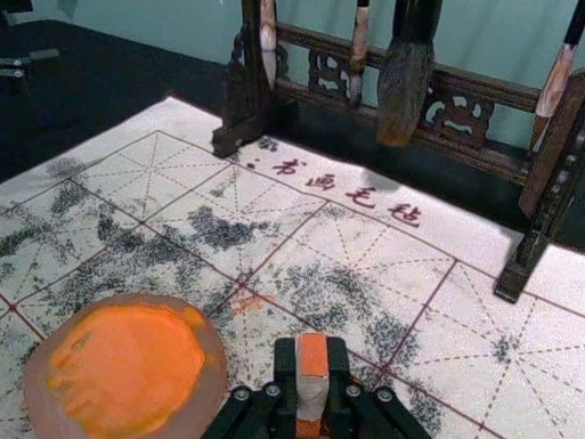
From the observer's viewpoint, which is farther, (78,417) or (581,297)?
(581,297)

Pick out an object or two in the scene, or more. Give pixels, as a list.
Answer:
- whitish band [314, 393]

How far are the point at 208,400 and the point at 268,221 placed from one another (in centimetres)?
14.3

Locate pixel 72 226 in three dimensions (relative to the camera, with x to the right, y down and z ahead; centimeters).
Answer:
(-16.2, 0.5, 32.8)

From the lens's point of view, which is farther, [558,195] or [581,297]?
[581,297]

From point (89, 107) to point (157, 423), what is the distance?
37.7 centimetres

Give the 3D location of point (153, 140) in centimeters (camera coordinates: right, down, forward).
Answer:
(-13.0, -7.4, 41.7)

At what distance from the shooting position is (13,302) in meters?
0.275

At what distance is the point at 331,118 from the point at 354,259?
0.187 metres

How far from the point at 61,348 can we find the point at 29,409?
0.031 metres

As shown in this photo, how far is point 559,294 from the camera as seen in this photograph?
26.9cm

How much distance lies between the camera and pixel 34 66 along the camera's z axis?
28.8cm

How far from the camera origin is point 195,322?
0.798ft

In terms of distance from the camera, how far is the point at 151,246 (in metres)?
0.311

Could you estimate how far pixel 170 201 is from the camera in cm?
34.8

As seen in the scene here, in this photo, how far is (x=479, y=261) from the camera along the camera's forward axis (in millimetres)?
291

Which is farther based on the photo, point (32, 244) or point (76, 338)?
point (32, 244)

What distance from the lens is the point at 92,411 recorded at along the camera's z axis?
0.209 metres
